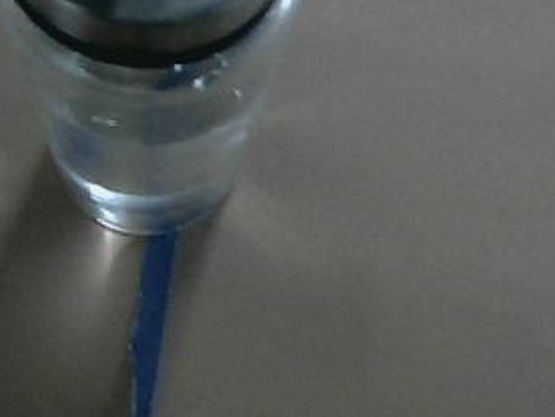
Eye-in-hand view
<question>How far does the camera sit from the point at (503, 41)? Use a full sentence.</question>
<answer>The range from the camera to the point at (503, 41) is 33.6 cm.</answer>
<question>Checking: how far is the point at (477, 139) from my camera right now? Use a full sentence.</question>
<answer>The range from the camera to the point at (477, 139) is 32.7 cm.</answer>
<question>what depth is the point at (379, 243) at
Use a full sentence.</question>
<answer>The depth of the point at (379, 243) is 31.5 cm.</answer>
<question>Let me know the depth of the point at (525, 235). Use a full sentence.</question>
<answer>The point at (525, 235) appears at a camera distance of 32.3 cm.</answer>
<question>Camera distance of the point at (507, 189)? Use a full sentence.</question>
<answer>The distance between the camera and the point at (507, 189) comes out to 32.6 cm.</answer>
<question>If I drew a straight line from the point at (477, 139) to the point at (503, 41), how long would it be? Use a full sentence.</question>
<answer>Taking depth into account, the point at (477, 139) and the point at (503, 41) are 4.0 cm apart.</answer>
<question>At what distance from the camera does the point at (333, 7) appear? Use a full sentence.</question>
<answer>In this image, the depth of the point at (333, 7) is roughly 32.9 cm.</answer>
